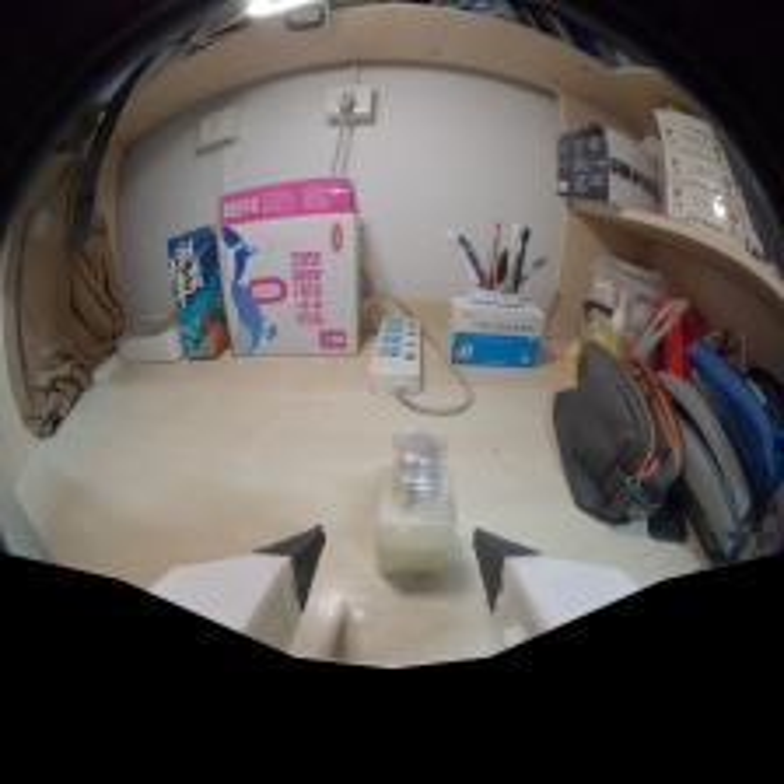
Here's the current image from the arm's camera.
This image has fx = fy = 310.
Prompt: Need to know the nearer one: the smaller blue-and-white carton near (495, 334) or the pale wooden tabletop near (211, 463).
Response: The pale wooden tabletop

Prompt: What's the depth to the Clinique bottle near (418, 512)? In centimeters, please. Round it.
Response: 16 centimeters

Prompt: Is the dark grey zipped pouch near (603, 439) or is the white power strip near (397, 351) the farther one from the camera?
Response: The white power strip

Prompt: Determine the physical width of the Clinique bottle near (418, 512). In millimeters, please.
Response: 43 millimeters

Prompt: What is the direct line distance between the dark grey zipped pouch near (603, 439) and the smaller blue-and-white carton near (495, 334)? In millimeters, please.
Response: 254 millimeters

